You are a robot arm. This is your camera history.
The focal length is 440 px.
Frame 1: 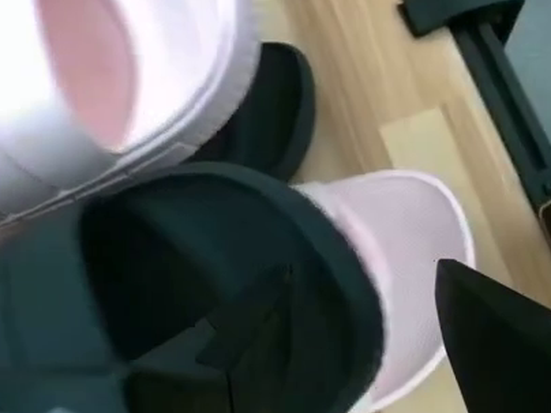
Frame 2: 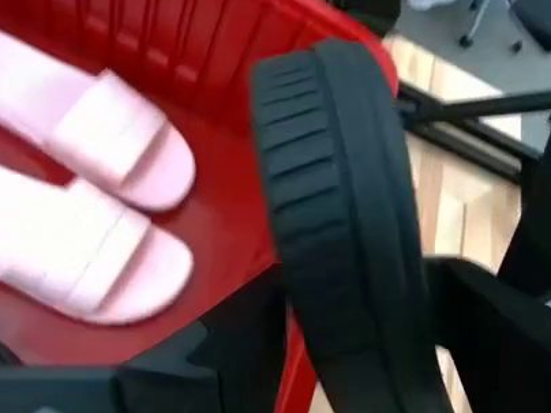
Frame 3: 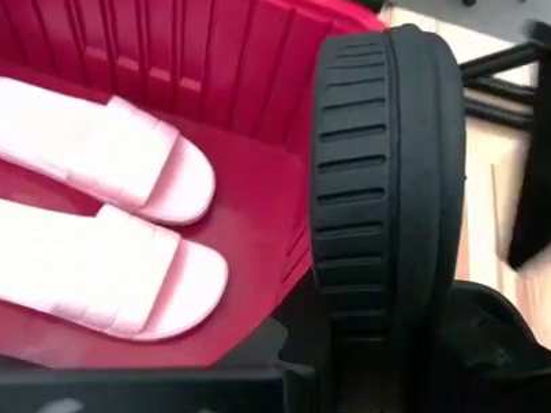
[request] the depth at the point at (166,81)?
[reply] 47.3 cm
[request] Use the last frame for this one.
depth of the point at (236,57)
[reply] 42.5 cm
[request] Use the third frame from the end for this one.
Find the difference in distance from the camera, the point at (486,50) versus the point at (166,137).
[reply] 7.9 cm
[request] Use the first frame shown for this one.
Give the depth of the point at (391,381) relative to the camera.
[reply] 18.8 cm
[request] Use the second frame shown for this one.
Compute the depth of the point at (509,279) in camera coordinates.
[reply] 16.8 cm
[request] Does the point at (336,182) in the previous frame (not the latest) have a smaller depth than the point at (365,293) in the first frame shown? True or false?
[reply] true
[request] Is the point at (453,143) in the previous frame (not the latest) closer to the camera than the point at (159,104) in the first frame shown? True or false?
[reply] false
